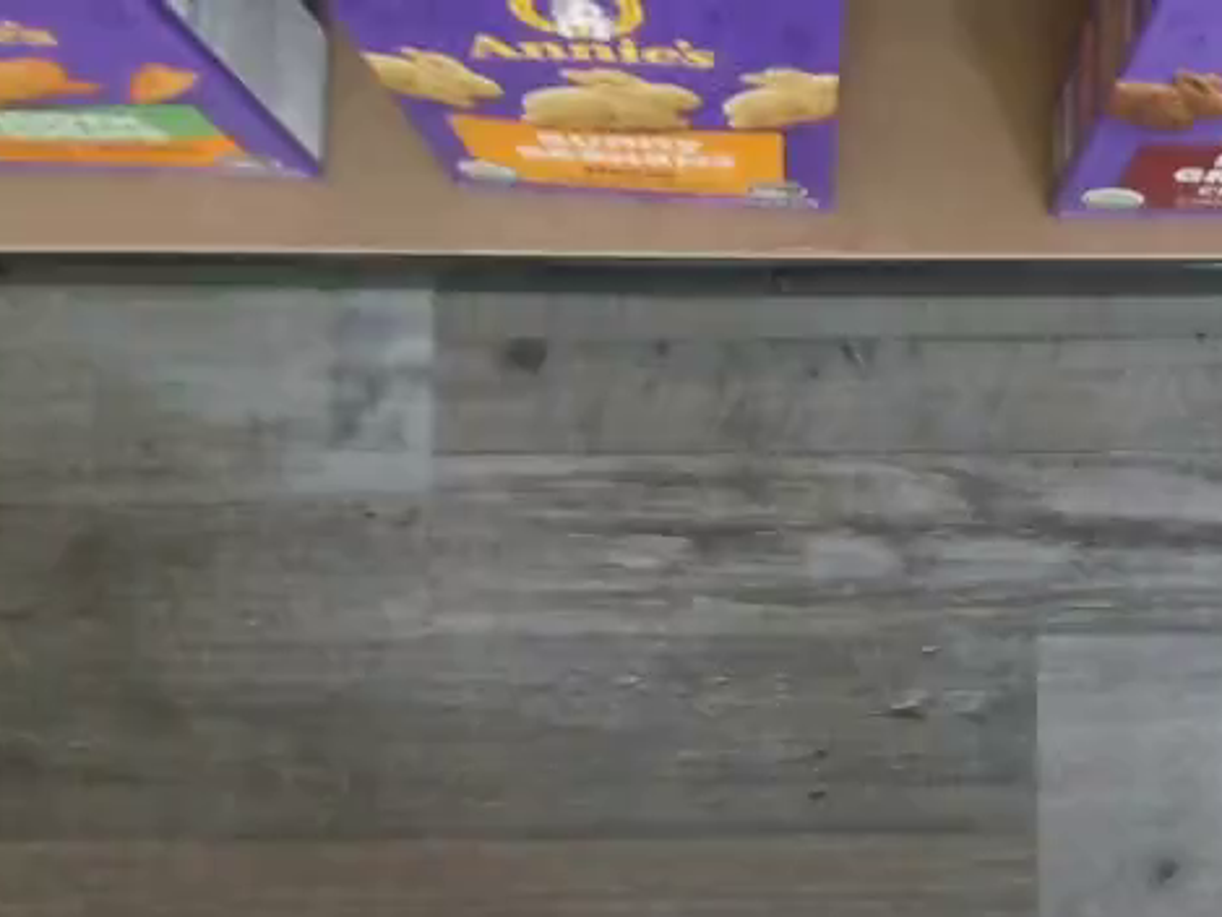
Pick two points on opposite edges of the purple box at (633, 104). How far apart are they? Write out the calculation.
True size ≈ 13.5 cm
Edge pixels: (402, 104), (837, 104)
Apparent size = 837 − 402 = 435 px
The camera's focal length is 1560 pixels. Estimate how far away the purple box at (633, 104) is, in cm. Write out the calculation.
Depth = focal length × true size ÷ apparent size = 1560 × 13.5 ÷ 435 = 48.4 cm
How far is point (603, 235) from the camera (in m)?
0.58
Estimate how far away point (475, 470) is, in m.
0.65
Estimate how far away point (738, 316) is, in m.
0.65
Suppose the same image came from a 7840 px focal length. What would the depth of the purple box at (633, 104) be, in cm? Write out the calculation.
Depth = focal length × true size ÷ apparent size = 7840 × 13.5 ÷ 435 = 243.3 cm
